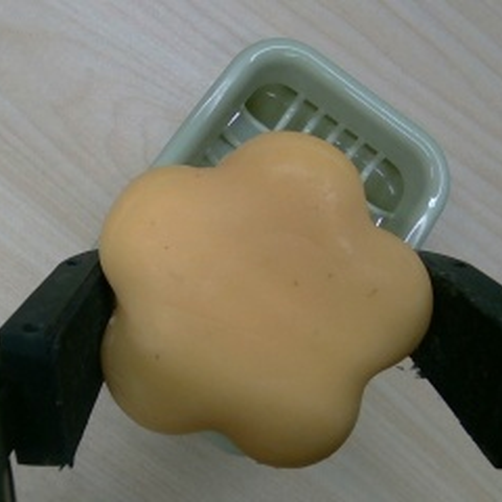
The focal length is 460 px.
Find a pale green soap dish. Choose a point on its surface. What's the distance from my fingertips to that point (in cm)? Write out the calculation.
Where the fingertips would meet: at (254, 277), depth ≈ 11.2 cm
Pale green soap dish: at (283, 90), depth ≈ 16.0 cm
Ahead = object depth - fingertip depth = 16.0 - 11.2 = 4.8 cm
Right of the fingertips ≈ 1.4 cm
Down from the fingertips ≈ -6.3 cm
Distance = √(ahead² + right² + down²) = √(4.8² + 1.4² + (-6.3)²) = 8.0 cm
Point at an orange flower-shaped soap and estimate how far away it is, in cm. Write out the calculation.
Location: (272, 293)
Opposite edges: (118, 302), (430, 296)
Size in the image = √((430 - 118)² + (302 - 296)²) = 312 px
True size ≈ 5.5 cm
Distance from the camera = focal length · true size / size in the image = 460 · 5.5 / 312 = 8.1 cm
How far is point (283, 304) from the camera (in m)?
0.075
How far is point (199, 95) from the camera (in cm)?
17.7
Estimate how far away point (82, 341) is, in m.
0.076
